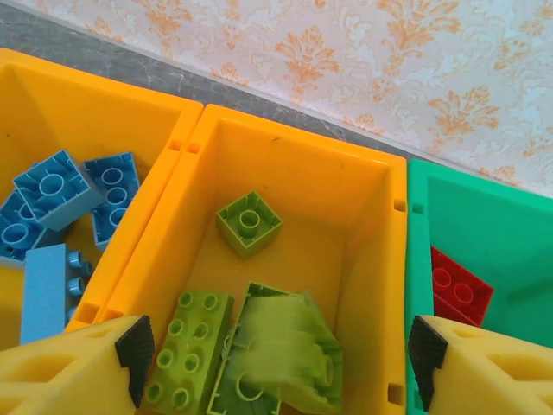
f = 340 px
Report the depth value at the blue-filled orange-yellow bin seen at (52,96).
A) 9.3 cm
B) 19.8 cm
B)
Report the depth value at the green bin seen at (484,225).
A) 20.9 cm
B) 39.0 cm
A)
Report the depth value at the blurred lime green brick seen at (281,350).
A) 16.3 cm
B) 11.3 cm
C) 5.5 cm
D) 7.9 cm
A)
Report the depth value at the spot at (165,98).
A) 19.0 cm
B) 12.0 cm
A)
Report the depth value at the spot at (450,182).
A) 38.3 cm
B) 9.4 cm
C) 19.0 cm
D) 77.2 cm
C)
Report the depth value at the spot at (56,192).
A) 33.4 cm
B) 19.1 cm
B)
